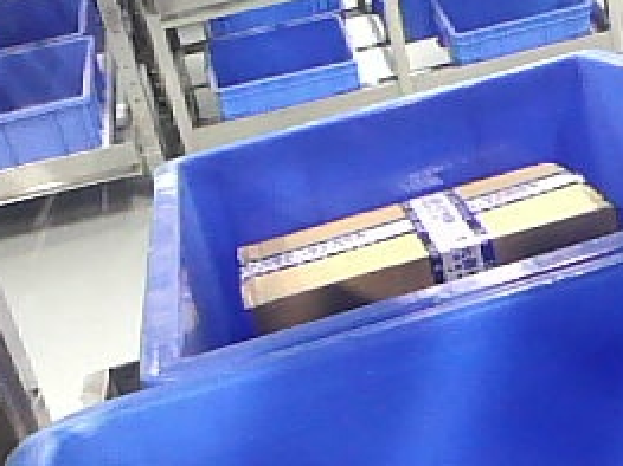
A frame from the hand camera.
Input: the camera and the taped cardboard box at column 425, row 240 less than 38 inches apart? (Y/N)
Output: Y.
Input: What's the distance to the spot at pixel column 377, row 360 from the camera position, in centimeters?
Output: Maybe 42.2 centimeters.
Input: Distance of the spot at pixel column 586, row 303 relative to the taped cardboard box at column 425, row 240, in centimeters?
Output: Around 35.4 centimeters, point to point.
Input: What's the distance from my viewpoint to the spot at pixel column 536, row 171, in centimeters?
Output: It's about 85.2 centimeters away.
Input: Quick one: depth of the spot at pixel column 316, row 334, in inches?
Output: Its depth is about 17.0 inches.
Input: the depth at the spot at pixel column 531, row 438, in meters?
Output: It's about 0.436 meters away.
